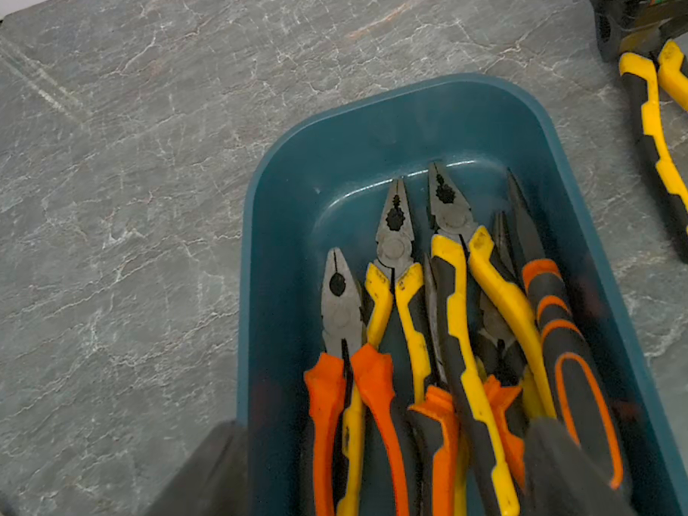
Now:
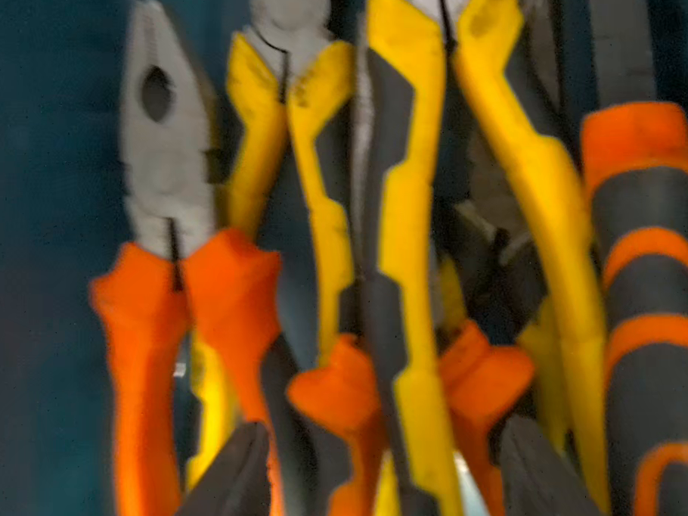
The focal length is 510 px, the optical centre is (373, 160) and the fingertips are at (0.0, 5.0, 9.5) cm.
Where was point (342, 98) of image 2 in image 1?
[419, 285]
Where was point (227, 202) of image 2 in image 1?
[367, 334]
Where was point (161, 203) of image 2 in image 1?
[339, 332]
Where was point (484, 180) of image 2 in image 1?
[489, 318]
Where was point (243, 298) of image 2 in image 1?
[379, 373]
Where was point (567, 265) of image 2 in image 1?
[525, 328]
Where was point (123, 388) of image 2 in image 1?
[317, 427]
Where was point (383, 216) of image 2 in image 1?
[447, 314]
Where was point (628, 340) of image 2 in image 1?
[546, 330]
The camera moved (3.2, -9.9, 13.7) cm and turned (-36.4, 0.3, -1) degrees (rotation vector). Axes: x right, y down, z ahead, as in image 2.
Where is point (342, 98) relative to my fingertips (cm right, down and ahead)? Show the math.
In image 1: (419, 285)
Lens distortion: small, but non-square pixels can throw off triangulation
Depth ≈ 12.4 cm
Right of the camera = (x - centre x) * depth / focal length = (342 - 373) * 12.4 / 510 = -0.8 cm
Down from the camera = (y - centre y) * depth / focal length = (98 - 160) * 12.4 / 510 = -1.5 cm
Offset = (right, down, depth) - fingertips = (-0.8, -1.5, 12.4) - (0.0, 5.0, 9.5) = (-0.8, -6.5, 2.9) cm
Would the fingertips close on that exact spot? no
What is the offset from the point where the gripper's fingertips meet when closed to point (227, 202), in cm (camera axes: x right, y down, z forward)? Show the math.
In image 1: (367, 334)
Lens distortion: small, but non-square pixels can throw off triangulation
Depth ≈ 12.9 cm
Right of the camera = (x - centre x) * depth / focal length = (227 - 373) * 12.9 / 510 = -3.7 cm
Down from the camera = (y - centre y) * depth / focal length = (202 - 160) * 12.9 / 510 = 1.1 cm
Offset = (right, down, depth) - fingertips = (-3.7, 1.1, 12.9) - (0.0, 5.0, 9.5) = (-3.7, -3.9, 3.4) cm
Would the fingertips close on that exact spot? no
